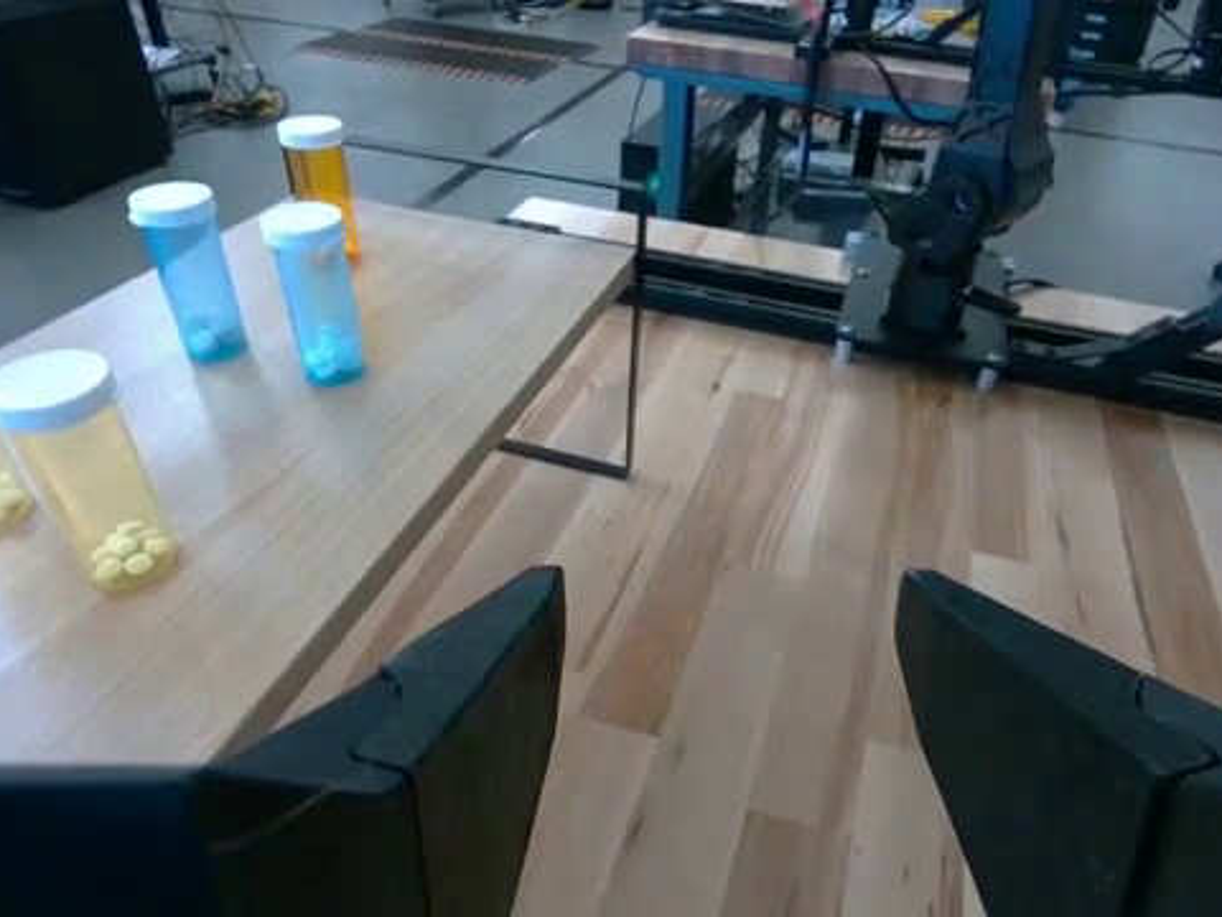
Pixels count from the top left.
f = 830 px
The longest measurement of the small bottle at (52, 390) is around 6.5 centimetres.
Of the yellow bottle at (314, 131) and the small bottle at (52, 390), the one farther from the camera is the yellow bottle.
